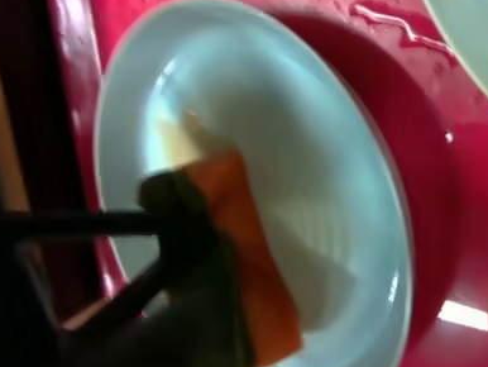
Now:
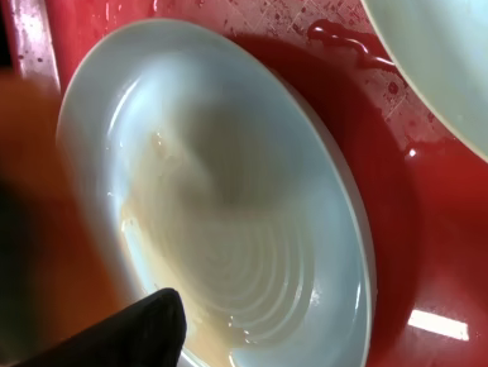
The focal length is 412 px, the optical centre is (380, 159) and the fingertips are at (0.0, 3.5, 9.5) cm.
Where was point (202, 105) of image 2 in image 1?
[238, 83]
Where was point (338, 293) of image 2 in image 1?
[372, 282]
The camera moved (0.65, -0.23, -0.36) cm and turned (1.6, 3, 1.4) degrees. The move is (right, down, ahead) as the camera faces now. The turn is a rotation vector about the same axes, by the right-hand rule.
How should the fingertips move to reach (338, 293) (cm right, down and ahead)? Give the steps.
In image 1: (372, 282)
Lens distortion: small
Corrected for the turn = (372, 282) rotated by (-1.6, -3, -1.4) degrees = (353, 295)
Parallax in x = 353 - 338 = 15 px
Pixels from centre = 353 - 380 = -27 px
Depth = (focal length × move right - pixels from centre × move ahead) / parallax = (412 × 0.65 - (-27) × (-0.36)) / 15 = (267.8 - 9.72) / 15 = 258.08 / 15 = 17.2 cm
Right of the camera = (x - centre x) × depth / focal length = (338 - 380) × 17.2 / 412 = -1.8 cm
Down from the camera = (y - centre y) × depth / focal length = (293 - 159) × 17.2 / 412 = 5.6 cm
Offset = (right, down, depth) - fingertips = (-1.8, 5.6, 17.2) - (0.0, 3.5, 9.5) = (-1.8, 2.1, 7.7) cm
Between the fingers? no
